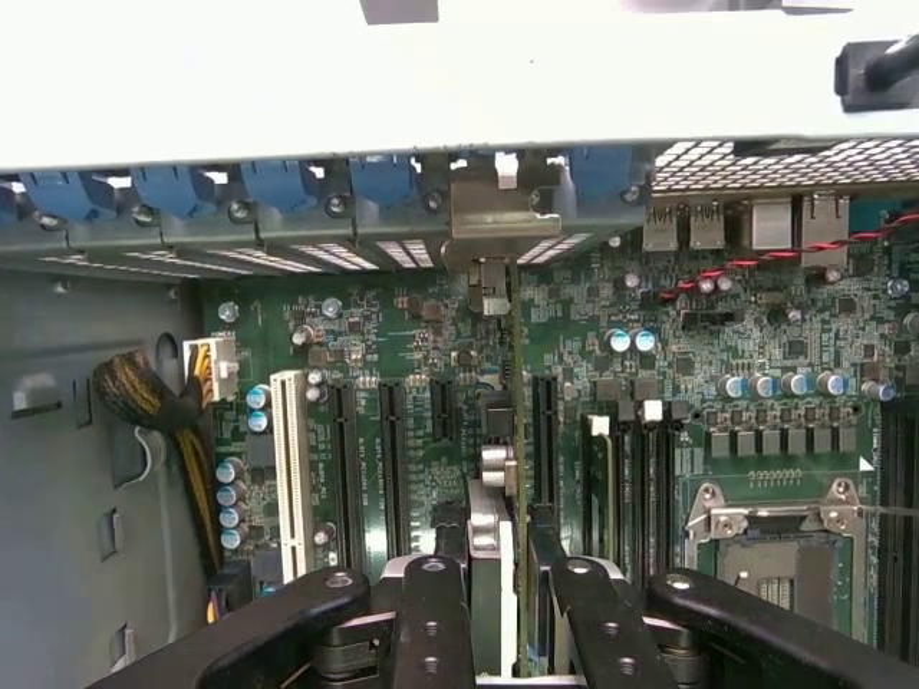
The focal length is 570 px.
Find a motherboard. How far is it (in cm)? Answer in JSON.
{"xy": [704, 429], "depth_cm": 23.0}
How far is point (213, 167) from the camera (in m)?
0.112
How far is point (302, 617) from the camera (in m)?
0.090
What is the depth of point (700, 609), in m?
0.095
